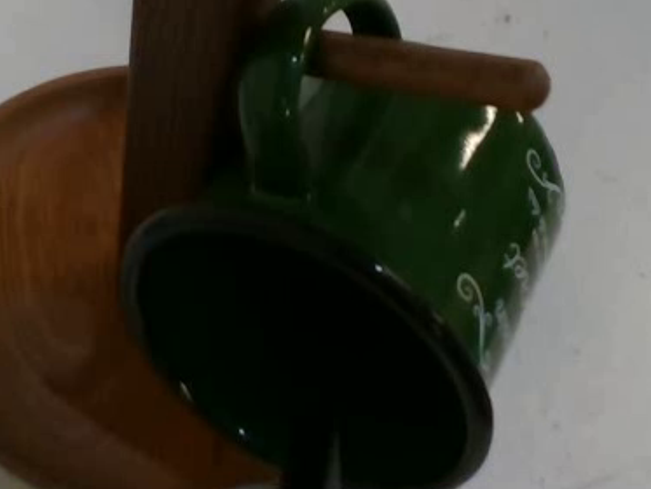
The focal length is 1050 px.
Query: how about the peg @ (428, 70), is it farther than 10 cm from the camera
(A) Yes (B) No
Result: A
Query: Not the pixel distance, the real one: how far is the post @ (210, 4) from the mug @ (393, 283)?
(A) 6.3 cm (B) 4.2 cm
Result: A
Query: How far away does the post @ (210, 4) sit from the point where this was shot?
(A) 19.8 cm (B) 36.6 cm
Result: A
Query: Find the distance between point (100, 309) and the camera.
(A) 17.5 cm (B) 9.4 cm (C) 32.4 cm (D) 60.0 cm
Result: C
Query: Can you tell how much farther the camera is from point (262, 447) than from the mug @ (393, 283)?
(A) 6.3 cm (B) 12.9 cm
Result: A
